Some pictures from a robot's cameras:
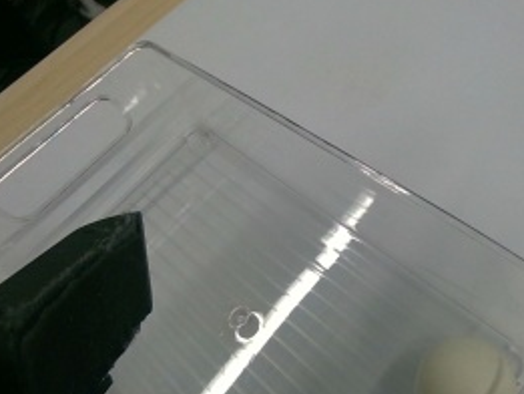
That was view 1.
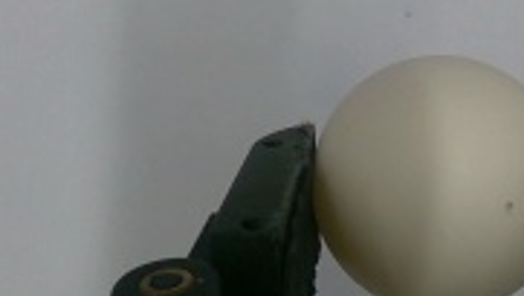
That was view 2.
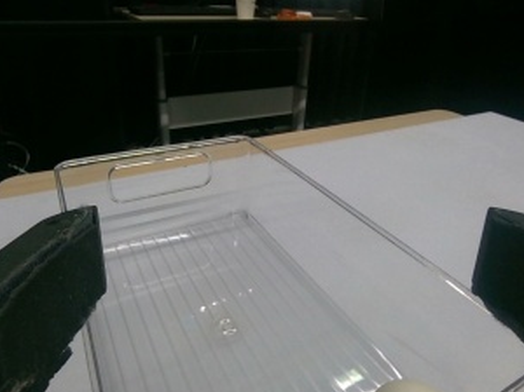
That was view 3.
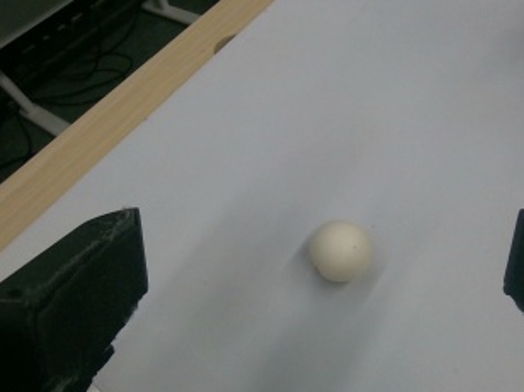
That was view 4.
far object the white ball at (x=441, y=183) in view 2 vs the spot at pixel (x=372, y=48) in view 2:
the spot at pixel (x=372, y=48) in view 2
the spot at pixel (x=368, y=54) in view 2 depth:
9 in
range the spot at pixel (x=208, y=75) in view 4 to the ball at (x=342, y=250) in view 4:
10 in
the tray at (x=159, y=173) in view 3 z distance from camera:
17 in
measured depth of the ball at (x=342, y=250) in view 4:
9 in
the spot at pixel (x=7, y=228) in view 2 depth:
11 in
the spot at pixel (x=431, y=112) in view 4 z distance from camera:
12 in
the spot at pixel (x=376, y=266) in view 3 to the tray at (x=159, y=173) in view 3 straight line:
10 in
